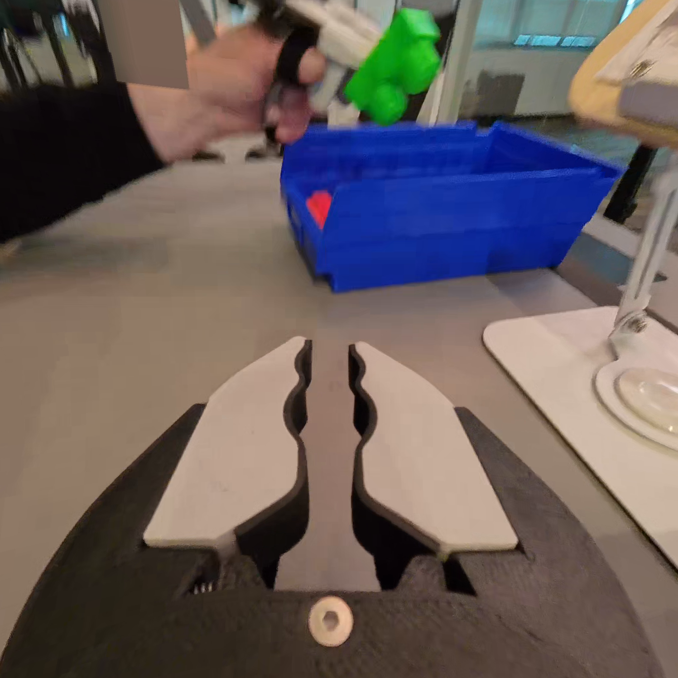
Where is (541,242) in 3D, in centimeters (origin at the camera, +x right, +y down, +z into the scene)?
(20.7, -9.7, 38.8)

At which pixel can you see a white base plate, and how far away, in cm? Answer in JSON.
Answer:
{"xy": [564, 401], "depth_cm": 25.6}

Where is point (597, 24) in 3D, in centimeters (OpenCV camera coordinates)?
(315.8, -382.0, 485.9)

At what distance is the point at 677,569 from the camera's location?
6.85 inches

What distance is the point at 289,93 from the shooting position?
1.116 feet

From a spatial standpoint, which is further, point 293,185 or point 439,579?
point 293,185

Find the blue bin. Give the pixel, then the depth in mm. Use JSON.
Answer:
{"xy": [451, 223], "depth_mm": 339}

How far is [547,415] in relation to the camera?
0.246m

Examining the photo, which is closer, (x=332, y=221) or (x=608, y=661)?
(x=608, y=661)

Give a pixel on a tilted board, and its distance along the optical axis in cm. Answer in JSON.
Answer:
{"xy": [667, 86], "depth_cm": 19.0}

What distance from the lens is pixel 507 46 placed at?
4.670 meters

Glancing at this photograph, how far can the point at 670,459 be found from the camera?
22.2 cm

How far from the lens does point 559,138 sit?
464.6cm

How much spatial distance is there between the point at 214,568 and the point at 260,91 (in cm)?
38.9

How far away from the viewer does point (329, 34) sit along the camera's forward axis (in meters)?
0.293

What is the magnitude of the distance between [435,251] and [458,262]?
0.034 metres

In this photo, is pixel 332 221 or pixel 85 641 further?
pixel 332 221

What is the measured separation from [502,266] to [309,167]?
260 mm

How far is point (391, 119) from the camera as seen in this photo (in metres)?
0.297

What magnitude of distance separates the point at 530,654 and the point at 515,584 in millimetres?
12
